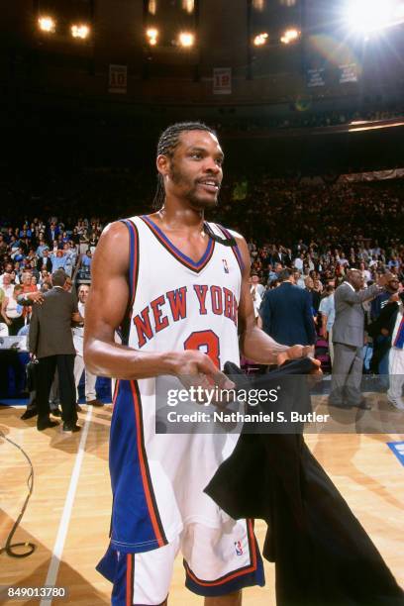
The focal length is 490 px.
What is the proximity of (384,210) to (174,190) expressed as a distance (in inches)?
685

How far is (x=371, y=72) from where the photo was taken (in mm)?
18938

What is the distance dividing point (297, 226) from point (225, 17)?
31.1 feet

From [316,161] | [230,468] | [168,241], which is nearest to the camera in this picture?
[230,468]

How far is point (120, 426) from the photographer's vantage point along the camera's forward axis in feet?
4.60

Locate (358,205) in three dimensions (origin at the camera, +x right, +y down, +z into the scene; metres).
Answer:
(5.71, -3.55, 17.81)

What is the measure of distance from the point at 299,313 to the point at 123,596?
4240 millimetres

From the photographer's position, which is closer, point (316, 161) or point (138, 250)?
point (138, 250)

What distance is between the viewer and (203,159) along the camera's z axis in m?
1.45

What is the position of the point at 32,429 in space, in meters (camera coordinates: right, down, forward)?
(-1.88, 1.40, 5.42)

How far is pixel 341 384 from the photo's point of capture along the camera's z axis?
4535mm

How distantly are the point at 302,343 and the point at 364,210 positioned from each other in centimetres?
1355

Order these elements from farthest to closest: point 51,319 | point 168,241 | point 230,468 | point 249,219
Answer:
1. point 249,219
2. point 51,319
3. point 168,241
4. point 230,468

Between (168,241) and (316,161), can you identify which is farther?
(316,161)

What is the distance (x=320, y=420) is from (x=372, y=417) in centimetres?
449

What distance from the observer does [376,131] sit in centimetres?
1817

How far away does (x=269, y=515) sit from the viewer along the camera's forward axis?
1.19m

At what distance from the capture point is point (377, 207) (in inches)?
695

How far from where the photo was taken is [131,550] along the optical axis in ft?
4.28

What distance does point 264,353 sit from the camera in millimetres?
1482

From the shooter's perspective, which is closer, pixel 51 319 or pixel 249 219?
pixel 51 319

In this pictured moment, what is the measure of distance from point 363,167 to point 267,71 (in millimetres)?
5522

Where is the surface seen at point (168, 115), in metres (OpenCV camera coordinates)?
(-1.27, -7.21, 18.81)
